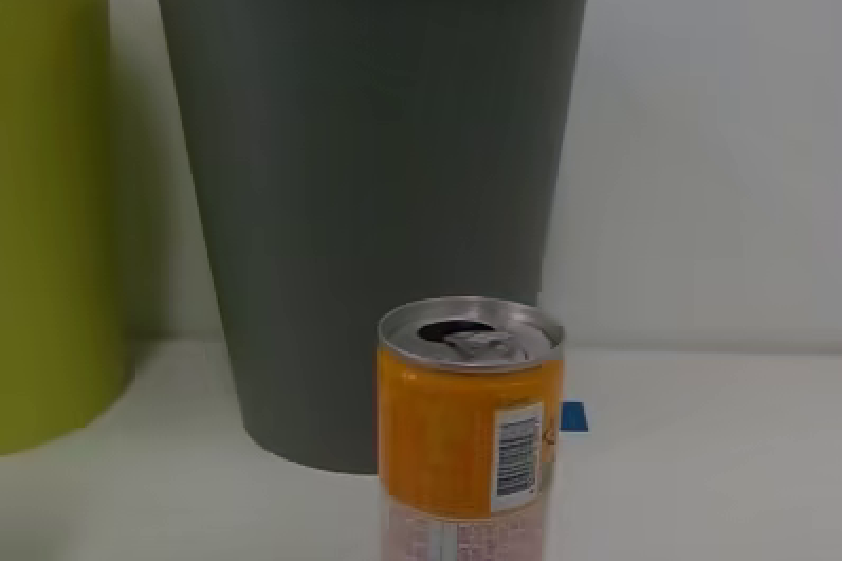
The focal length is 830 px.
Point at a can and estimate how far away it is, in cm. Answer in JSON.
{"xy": [466, 415], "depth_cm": 21.1}
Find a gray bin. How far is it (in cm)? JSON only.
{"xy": [333, 151], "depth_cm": 33.2}
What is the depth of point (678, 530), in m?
0.382
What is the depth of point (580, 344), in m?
0.581
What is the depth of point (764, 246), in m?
0.555
